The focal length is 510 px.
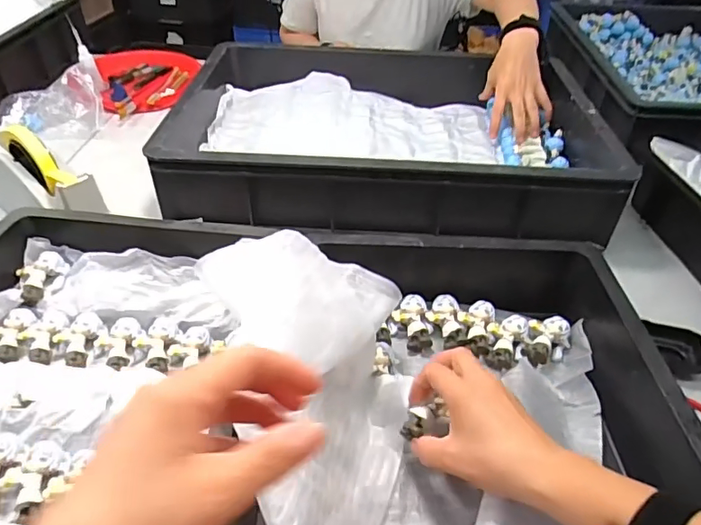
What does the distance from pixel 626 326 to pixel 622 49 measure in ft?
2.429

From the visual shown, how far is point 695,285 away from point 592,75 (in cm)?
42.0

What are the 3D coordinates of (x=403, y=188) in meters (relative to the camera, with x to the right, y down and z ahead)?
(0.062, -0.087, 0.604)

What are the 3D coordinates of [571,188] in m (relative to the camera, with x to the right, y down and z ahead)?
(0.252, -0.084, 0.584)

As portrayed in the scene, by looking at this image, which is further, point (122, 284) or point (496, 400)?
point (122, 284)

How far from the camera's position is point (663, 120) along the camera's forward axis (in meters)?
0.711

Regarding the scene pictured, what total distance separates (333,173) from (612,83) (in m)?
0.488

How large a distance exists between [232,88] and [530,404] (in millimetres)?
670

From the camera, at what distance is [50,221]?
532mm

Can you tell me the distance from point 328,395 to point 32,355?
28.7 cm

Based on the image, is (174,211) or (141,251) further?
(174,211)

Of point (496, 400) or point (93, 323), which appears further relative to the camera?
point (93, 323)

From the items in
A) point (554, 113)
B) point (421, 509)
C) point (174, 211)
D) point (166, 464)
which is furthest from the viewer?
point (554, 113)

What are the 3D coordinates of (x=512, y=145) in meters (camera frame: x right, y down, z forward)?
(0.235, -0.171, 0.746)

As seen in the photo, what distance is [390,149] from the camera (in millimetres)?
756

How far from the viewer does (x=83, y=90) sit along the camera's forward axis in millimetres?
860

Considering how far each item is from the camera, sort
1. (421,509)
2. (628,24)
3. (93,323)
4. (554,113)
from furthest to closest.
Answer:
(628,24) → (554,113) → (93,323) → (421,509)

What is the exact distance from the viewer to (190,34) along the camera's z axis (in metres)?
2.107

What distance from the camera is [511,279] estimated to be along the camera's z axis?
1.798ft

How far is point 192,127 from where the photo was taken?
708 millimetres

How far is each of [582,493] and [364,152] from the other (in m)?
0.535

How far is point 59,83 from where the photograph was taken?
852 millimetres

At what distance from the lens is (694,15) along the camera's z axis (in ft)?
3.347
